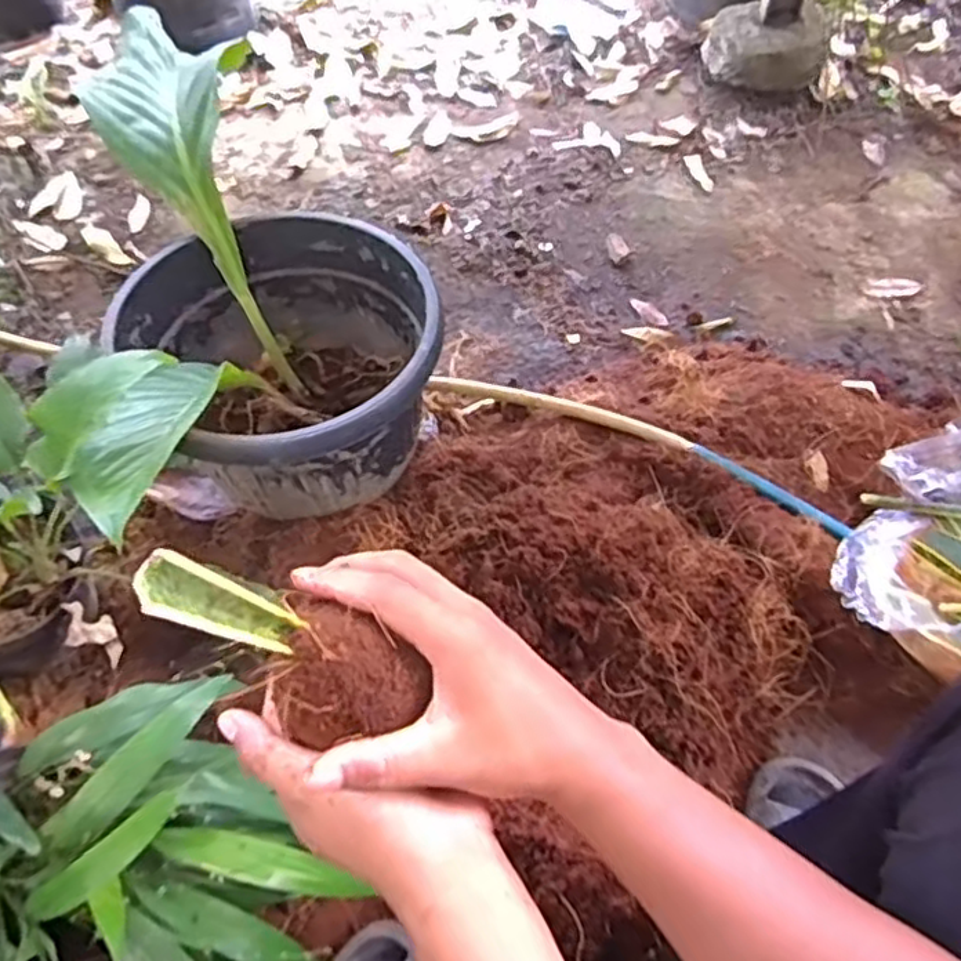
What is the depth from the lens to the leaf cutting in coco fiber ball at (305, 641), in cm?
34.4
